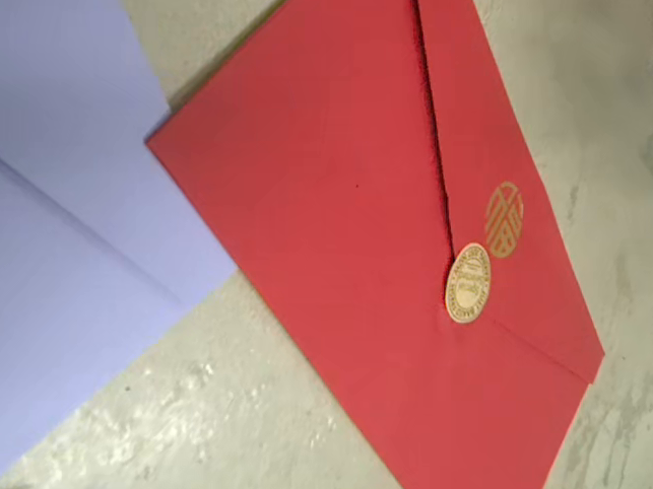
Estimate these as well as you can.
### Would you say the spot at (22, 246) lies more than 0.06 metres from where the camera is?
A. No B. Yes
B

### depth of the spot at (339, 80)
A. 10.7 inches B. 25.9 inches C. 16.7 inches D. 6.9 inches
D

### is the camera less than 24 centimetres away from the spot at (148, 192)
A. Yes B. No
A

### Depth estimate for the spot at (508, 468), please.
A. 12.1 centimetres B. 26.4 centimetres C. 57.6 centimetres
B

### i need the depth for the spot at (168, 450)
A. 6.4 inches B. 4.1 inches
A

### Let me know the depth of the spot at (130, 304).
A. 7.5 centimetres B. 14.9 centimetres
B

